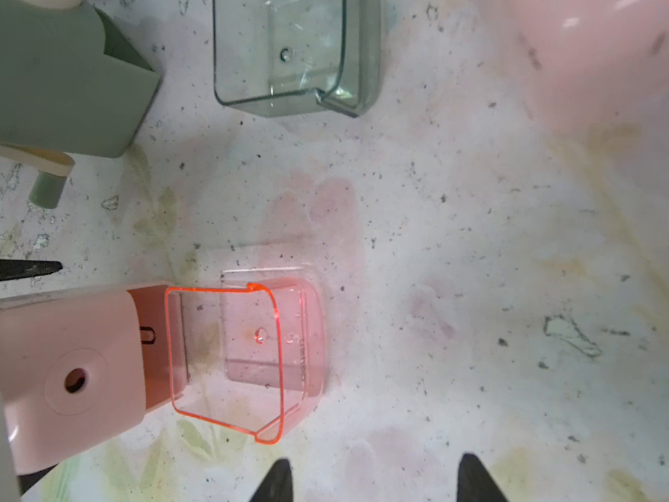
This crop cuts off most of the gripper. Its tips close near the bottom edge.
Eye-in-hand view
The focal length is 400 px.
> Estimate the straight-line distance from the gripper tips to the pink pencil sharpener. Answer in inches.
Distance is 4.7 inches.
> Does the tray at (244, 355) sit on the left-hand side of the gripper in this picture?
Yes
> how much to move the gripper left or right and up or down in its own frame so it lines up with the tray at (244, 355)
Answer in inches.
It's 2.4 inches to the left and 1.4 inches down in the gripper's frame.
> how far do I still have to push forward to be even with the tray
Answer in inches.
I'd say 3.4 inches.
